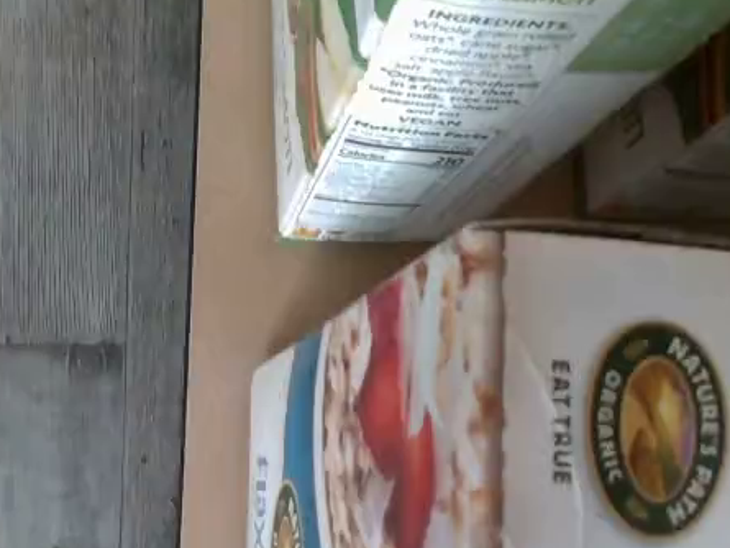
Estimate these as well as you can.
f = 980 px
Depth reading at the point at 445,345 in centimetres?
The depth of the point at 445,345 is 14.6 centimeters.
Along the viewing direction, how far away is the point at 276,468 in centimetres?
The distance between the lens and the point at 276,468 is 27.0 centimeters.
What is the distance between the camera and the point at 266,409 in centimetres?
The distance between the lens and the point at 266,409 is 29.2 centimeters.
